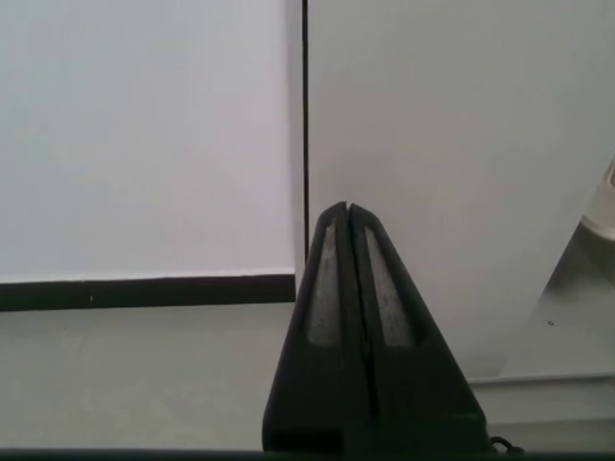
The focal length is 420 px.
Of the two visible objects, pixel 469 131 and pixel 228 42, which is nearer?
pixel 469 131

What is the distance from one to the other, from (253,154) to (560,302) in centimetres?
49.8

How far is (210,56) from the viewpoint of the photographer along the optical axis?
516mm

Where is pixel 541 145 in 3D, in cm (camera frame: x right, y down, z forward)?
(17.2, -6.3, 30.5)

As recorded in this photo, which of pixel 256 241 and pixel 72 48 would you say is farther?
pixel 256 241

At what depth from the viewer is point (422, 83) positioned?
268 millimetres

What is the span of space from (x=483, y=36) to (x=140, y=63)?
417mm

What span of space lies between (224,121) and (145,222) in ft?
0.73

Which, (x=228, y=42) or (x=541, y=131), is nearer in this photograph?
(x=541, y=131)

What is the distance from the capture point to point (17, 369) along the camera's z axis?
69.1 centimetres

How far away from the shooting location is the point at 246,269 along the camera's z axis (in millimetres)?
741

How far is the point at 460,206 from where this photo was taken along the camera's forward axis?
1.105ft

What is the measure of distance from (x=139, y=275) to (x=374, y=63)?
61.3 centimetres

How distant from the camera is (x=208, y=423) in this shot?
2.029 ft

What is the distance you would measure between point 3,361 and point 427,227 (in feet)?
2.41

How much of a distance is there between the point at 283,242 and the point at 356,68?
47.0 centimetres

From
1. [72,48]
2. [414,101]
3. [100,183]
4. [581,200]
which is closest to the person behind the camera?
[414,101]

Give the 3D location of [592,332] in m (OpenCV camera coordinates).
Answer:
(0.394, 0.141, 0.570)

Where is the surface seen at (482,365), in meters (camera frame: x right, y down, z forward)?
(0.211, 0.163, 0.500)

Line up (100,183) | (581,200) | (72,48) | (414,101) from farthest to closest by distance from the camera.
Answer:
(100,183) → (72,48) → (581,200) → (414,101)

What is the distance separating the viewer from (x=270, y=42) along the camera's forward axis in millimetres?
507

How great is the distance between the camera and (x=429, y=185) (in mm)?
320

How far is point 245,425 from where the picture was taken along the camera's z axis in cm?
61.6
